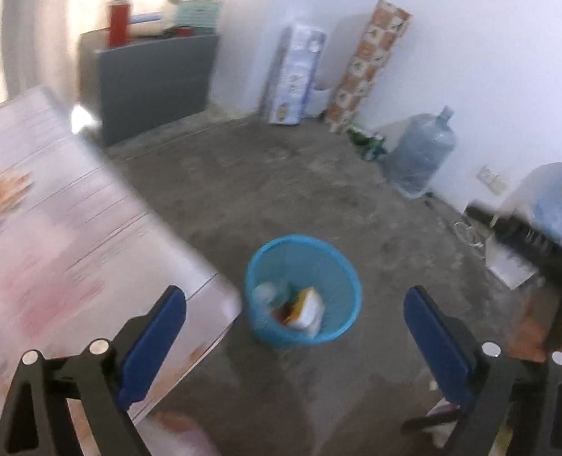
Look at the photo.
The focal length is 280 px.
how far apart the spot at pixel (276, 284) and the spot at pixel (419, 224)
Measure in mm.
Approx. 866 mm
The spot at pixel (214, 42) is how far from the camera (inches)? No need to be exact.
Approx. 38 in
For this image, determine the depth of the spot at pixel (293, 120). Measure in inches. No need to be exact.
Approx. 53 in
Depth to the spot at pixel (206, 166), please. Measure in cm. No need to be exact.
Approx. 102 cm
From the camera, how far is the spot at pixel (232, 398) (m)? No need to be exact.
Approx. 0.58 m
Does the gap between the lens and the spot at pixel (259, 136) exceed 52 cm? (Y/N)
Y
